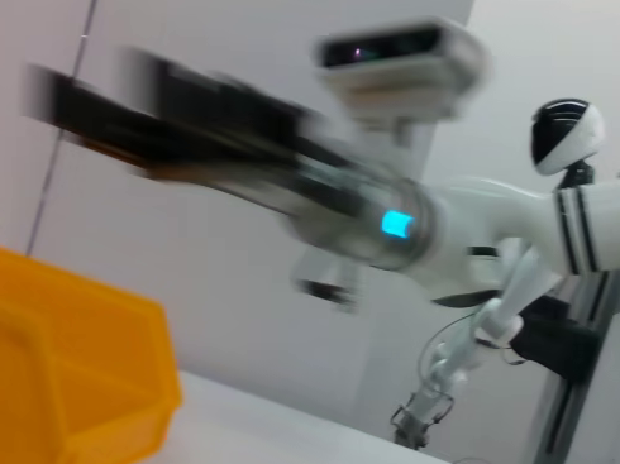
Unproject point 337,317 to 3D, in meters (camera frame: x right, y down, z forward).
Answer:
(0.030, 0.096, 0.858)

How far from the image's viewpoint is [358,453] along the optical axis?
72.5cm

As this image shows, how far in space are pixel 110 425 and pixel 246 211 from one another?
439 mm

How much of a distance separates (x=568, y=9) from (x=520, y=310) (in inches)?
37.94

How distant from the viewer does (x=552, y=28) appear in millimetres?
2294

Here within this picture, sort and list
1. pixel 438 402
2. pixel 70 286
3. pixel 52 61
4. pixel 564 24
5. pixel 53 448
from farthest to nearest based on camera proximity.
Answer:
pixel 564 24
pixel 438 402
pixel 52 61
pixel 70 286
pixel 53 448

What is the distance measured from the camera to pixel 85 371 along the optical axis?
0.538 metres

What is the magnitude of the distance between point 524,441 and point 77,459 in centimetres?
200.9

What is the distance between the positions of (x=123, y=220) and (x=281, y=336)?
0.222 m

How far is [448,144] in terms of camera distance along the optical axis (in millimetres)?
2346

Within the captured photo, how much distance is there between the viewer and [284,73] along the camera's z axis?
2.814 feet

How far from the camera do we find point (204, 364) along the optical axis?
2.851 feet

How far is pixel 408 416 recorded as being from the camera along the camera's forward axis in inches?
79.30

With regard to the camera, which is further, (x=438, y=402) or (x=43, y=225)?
(x=438, y=402)

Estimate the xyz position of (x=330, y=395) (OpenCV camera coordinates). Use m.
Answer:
(0.023, 0.184, 0.861)

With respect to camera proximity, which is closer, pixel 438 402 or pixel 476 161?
pixel 438 402

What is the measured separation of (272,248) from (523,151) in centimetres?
162.9

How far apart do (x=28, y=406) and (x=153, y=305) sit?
0.139m

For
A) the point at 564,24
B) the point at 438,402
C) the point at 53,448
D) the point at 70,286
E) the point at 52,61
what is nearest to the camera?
the point at 53,448

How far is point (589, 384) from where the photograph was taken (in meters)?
1.948

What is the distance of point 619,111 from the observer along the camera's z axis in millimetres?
2298

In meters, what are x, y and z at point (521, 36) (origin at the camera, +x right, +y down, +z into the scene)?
(0.625, -0.578, 2.304)

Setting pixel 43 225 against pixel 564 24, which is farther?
pixel 564 24
